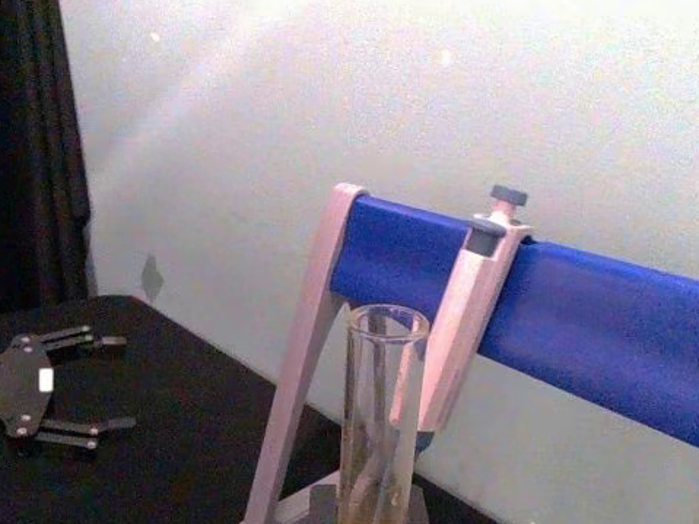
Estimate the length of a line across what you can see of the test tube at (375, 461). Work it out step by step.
True size ≈ 1.5 cm
Edges: (341, 460), (411, 464)
Apparent size = √((411 - 341)² + (464 - 460)²) = 70 px
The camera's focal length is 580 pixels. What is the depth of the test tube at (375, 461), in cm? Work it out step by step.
Distance from the camera = focal length × true size / apparent size = 580 × 1.5 / 70 = 12.4 cm
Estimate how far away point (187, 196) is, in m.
0.736
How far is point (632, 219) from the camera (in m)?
0.364
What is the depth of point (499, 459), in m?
0.481
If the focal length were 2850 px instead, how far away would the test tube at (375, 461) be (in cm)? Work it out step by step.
Distance from the camera = focal length × true size / apparent size = 2850 × 1.5 / 70 = 61.1 cm
